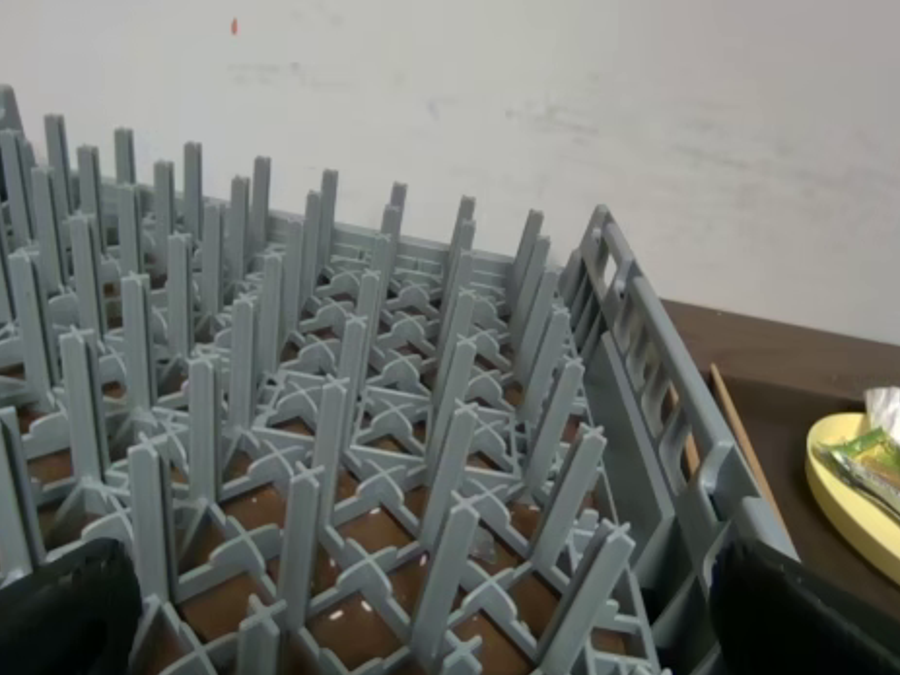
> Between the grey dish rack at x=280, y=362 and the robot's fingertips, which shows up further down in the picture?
The robot's fingertips are further down in the picture.
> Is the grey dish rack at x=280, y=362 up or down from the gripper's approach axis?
For pointing at the grey dish rack at x=280, y=362, the required vertical shift in gripper coordinates is down.
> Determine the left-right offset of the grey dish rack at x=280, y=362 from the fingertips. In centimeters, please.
8.4 centimeters to the left to line up with the grey dish rack at x=280, y=362.
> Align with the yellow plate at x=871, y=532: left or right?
Pretty sure it's right.
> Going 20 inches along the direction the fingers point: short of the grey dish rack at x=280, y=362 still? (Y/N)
N
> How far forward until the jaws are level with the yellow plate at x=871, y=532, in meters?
0.199 meters ahead.
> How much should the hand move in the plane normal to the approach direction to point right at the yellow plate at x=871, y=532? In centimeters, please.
The alignment correction needed for the yellow plate at x=871, y=532 in the end effector's frame is 25.4 centimeters to the right and 17.2 centimeters down.
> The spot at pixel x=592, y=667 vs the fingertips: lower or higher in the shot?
The spot at pixel x=592, y=667 is lower in the shot.
